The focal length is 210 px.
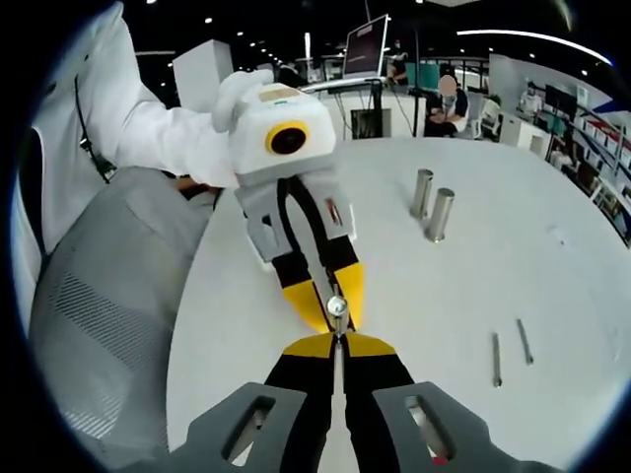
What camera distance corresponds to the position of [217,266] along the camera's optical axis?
0.238 metres

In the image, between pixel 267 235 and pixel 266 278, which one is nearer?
pixel 267 235

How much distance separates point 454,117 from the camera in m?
1.622

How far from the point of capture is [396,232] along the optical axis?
0.251 metres

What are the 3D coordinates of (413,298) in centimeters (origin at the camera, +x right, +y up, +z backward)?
(8.1, -5.4, -18.2)

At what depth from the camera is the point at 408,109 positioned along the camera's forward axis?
1.634 m

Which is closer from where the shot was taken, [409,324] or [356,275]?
[356,275]

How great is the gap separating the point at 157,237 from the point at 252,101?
9.75 inches

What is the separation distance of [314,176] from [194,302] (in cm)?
19.2

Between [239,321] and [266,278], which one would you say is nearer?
[239,321]

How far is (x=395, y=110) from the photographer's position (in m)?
1.694

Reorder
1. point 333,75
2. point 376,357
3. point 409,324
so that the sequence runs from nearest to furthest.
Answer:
point 376,357 → point 409,324 → point 333,75

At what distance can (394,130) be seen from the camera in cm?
185.3

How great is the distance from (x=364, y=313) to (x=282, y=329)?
7.5cm

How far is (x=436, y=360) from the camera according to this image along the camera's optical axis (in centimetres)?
13.5

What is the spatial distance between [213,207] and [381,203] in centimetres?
29.6

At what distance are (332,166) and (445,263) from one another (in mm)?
158

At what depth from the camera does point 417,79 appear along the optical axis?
1.237m

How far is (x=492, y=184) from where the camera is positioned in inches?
12.71

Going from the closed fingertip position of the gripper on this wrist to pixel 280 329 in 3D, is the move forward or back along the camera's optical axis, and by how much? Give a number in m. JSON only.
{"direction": "forward", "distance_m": 0.048}

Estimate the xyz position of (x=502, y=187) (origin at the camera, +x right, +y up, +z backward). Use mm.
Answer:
(363, 113, -315)

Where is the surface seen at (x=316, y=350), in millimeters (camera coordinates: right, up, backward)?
(-5, -51, -88)

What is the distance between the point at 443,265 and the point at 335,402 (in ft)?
0.568

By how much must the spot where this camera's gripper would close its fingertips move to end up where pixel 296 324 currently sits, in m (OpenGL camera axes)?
(-0.033, -0.013, -0.051)

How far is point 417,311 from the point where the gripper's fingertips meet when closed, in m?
0.090

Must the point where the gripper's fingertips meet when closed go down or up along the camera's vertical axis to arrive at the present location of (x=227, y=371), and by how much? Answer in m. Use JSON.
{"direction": "down", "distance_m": 0.053}

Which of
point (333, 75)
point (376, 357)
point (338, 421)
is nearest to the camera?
point (376, 357)
